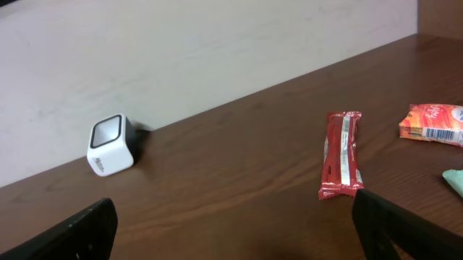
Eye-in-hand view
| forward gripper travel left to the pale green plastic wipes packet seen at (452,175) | 12.6 centimetres |
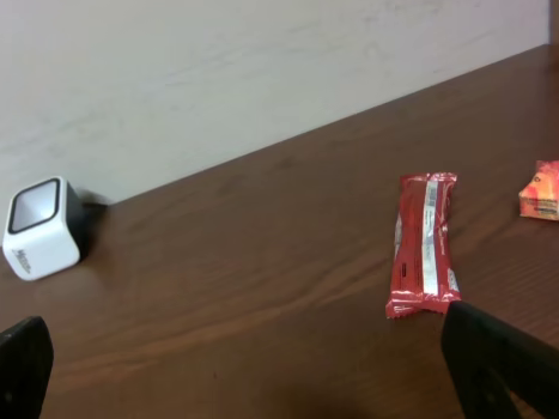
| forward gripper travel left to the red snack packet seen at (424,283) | 16.2 centimetres |
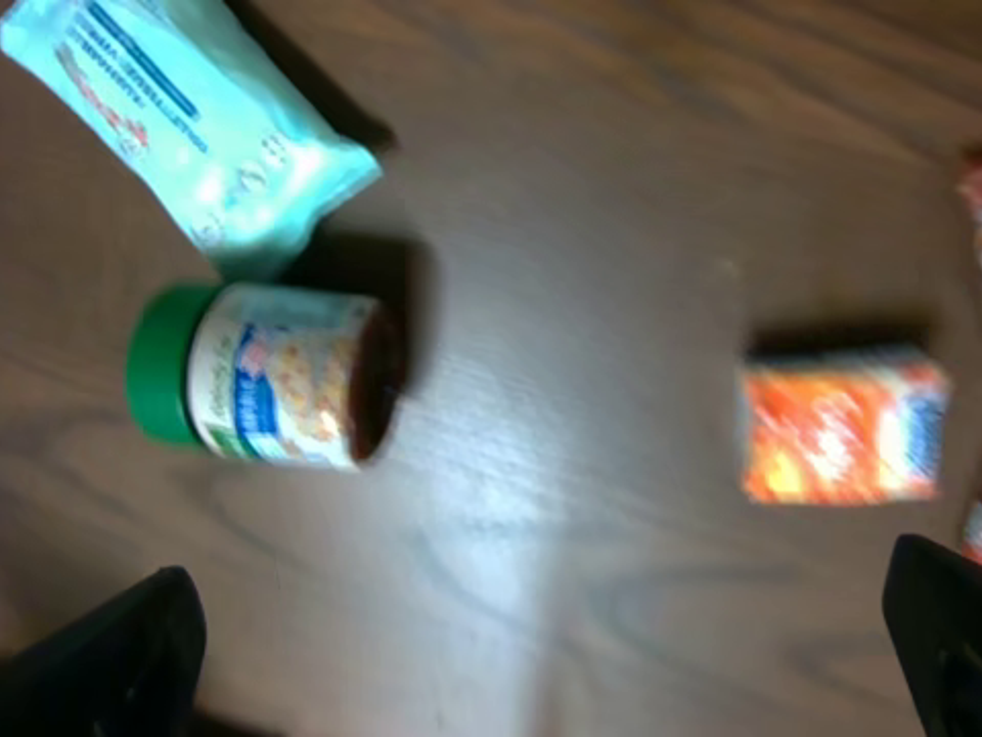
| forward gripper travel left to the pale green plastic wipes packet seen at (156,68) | 18.5 centimetres |
